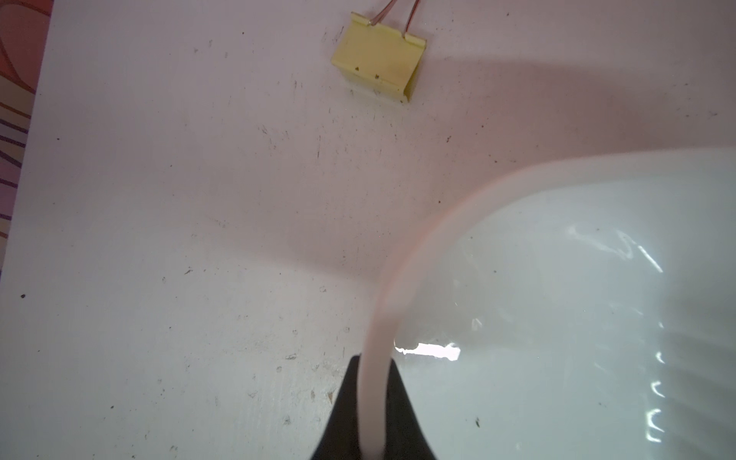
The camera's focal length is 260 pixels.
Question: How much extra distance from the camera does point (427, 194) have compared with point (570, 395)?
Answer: 4.9 centimetres

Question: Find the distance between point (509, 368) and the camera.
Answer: 12.0 centimetres

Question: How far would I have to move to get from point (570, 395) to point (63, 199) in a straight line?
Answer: 37.3 centimetres

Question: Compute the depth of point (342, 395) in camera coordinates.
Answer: 7.4 centimetres

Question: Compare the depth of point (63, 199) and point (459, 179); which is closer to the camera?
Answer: point (459, 179)

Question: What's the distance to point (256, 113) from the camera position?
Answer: 19.0 centimetres

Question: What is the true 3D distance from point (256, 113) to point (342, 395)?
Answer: 18.6 centimetres

